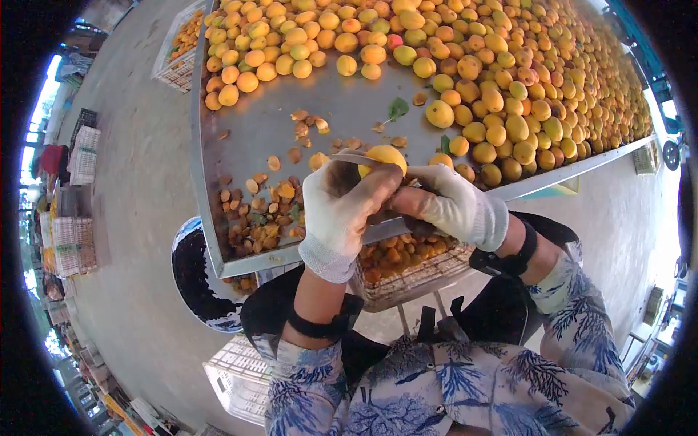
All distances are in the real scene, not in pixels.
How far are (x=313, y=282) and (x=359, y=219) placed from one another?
10.2cm

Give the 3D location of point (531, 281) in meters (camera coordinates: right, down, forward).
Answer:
(0.224, 0.086, 0.210)

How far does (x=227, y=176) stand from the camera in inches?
14.59

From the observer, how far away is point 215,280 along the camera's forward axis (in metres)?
0.61

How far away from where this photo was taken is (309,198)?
0.21 m

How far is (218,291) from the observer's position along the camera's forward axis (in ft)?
1.95

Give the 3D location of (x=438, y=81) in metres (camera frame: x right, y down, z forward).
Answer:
(0.147, -0.239, 0.330)

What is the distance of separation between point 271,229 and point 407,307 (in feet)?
1.92

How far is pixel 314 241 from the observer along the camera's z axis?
0.20m

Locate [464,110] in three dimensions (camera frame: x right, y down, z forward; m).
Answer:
(0.190, -0.183, 0.329)

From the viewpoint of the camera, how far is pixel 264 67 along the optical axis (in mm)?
342

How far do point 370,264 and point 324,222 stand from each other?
52.6 cm

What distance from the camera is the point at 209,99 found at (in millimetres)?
352

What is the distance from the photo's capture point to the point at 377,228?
33.2cm

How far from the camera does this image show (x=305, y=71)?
1.134ft

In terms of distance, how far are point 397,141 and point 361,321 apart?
29.41 inches
